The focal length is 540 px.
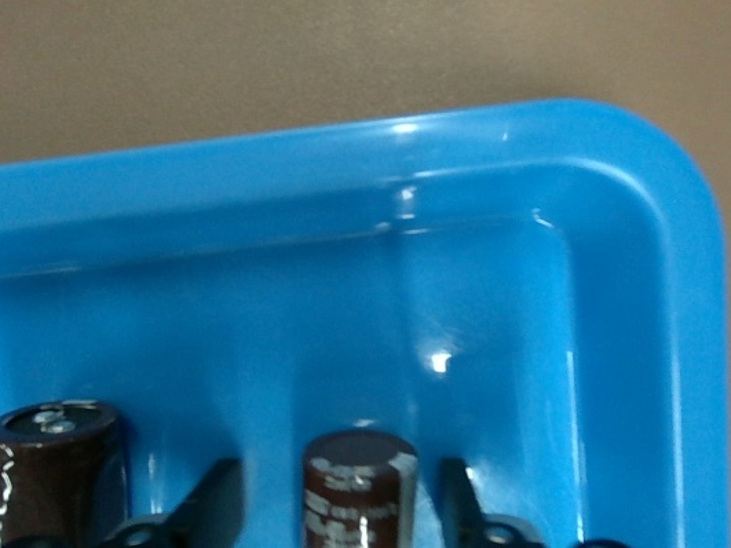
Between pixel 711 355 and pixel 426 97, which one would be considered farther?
pixel 426 97

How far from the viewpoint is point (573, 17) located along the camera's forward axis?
0.141 m

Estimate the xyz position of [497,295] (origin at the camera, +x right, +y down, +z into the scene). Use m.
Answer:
(0.036, 0.006, 0.145)

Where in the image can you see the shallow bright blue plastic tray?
(616, 145)

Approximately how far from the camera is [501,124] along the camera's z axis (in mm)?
112

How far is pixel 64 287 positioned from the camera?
0.144 m

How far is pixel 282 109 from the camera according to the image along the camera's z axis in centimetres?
14.3

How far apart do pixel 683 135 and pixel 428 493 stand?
0.122 meters

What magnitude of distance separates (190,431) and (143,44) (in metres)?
0.104

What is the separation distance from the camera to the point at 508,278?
145mm

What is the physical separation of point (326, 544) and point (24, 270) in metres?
0.106

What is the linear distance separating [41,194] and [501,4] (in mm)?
119

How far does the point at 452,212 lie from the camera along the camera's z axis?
0.452 feet

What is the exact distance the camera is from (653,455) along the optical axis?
0.126 metres

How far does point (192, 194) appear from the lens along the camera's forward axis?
0.113 metres

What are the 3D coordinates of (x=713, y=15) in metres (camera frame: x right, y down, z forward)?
(0.092, -0.068, 0.141)

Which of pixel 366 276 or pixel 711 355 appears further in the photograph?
pixel 366 276
